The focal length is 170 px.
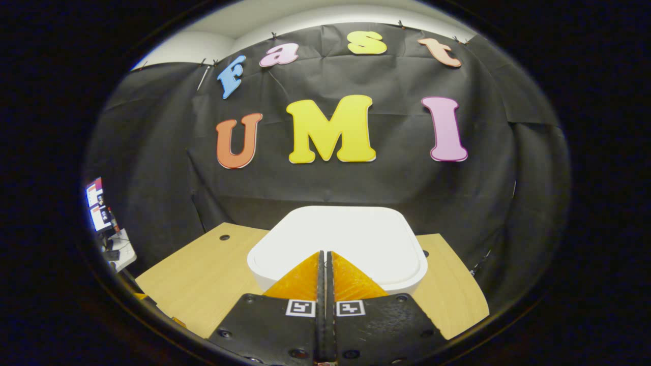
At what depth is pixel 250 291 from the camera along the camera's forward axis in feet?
1.142

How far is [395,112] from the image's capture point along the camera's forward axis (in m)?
0.515

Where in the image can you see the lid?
[351, 238]

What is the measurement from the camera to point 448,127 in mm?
440

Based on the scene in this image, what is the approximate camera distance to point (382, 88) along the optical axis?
50.1 centimetres

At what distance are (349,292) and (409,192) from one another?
0.574 metres

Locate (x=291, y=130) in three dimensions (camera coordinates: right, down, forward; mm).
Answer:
(-150, -274, 626)

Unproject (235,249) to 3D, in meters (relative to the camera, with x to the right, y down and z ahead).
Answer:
(-0.387, 0.289, 0.555)

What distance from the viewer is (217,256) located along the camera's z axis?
0.486 m

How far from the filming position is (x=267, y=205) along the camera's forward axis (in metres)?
0.711

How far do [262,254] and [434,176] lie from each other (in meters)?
0.614

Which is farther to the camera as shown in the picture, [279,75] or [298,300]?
[279,75]

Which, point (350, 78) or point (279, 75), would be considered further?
point (279, 75)

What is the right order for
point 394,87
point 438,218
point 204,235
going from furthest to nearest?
point 204,235 > point 438,218 > point 394,87

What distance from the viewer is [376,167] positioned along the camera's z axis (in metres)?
0.586

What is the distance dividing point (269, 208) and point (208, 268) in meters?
0.420

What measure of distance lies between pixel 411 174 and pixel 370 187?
0.173m

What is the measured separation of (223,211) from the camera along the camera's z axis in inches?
31.88
